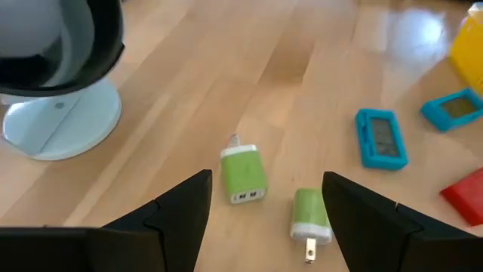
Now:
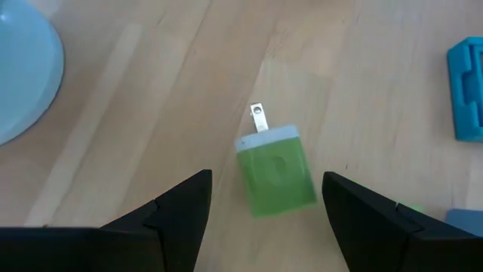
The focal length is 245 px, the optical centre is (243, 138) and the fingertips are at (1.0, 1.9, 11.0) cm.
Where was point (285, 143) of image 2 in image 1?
[249, 153]
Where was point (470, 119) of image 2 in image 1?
[366, 151]
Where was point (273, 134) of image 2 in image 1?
[242, 148]
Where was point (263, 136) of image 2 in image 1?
[236, 148]
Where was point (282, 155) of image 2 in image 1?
[247, 160]
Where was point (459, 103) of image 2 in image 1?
[362, 143]
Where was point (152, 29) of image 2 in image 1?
[176, 97]
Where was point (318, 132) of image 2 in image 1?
[274, 158]
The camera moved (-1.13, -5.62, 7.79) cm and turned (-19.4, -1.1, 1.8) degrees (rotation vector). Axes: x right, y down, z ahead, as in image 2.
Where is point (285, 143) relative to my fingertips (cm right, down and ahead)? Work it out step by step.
In image 1: (249, 153)
Lens distortion: small
Without the rotation = (249, 153) rotated by (19.4, 1.1, -1.8) degrees = (253, 68)
Shift in y = 68 − 143 = -75 px
Pixels from centre = 68 − 138 = -70 px
Depth = (focal length × move down − pixels from centre × move ahead) ÷ shift = (245 × (-5.62) − (-70) × 7.79) ÷ (-75) = (-1376.9 − (-545.3)) ÷ (-75) = -831.6 ÷ (-75) = 11.1 cm
Right of the camera = (x − centre x) × depth ÷ focal length = (285 − 243) × 11.1 ÷ 245 = 1.9 cm
Down from the camera = (y − centre y) × depth ÷ focal length = (143 − 138) × 11.1 ÷ 245 = 0.2 cm
From the fingertips = (right, down, depth) − fingertips = (1.9, 0.2, 11.1) − (1.0, 1.9, 11.0) = (0.9, -1.7, 0.1) cm
Between the fingers? maybe
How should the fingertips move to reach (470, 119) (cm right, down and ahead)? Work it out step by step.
In image 1: (366, 151)
Lens distortion: small
Without the rotation = (366, 151) rotated by (19.4, 1.1, -1.8) degrees = (377, 61)
Shift in x = 377 − 470 = -93 px
Pixels from centre = 377 − 243 = 134 px
Depth = (focal length × move right − pixels from centre × move ahead) ÷ shift = (245 × (-1.13) − 134 × 7.79) ÷ (-93) = (-276.85 − 1043.86) ÷ (-93) = -1320.71 ÷ (-93) = 14.2 cm
Right of the camera ≈ 13.3 cm
Down from the camera ≈ -1.2 cm
From the fingertips = (right, down, depth) − fingertips = (13.3, -1.2, 14.2) − (1.0, 1.9, 11.0) = (12.3, -3.1, 3.2) cm
Between the fingers? no
